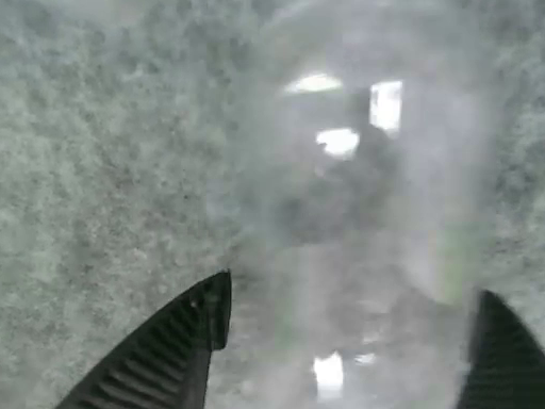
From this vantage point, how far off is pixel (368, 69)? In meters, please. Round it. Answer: About 0.10 meters from the camera.
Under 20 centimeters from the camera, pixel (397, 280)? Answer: yes
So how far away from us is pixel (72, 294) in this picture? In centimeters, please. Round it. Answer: I'd estimate 13 centimeters.
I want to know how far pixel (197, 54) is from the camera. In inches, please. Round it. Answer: Somewhere near 4 inches.
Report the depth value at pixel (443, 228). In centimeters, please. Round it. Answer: Pixel (443, 228) sits about 12 centimeters away.
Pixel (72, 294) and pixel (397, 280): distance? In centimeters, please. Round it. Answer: Roughly 9 centimeters.
